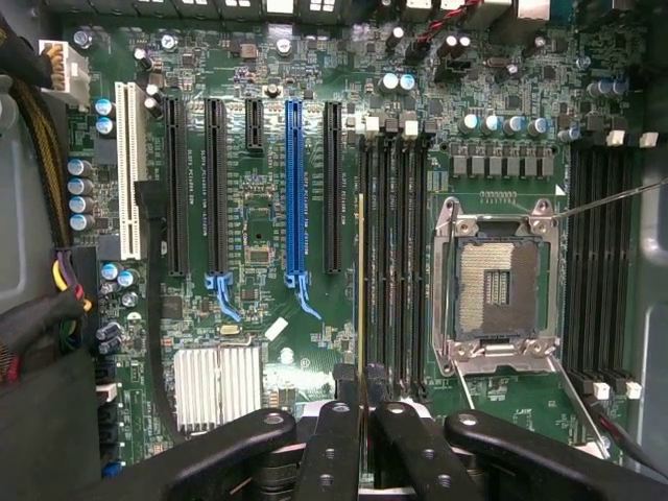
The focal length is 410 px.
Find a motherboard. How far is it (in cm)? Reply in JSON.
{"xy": [367, 177], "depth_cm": 22.4}
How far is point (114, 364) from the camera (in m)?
0.22
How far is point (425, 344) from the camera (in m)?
0.23
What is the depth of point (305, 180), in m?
0.22
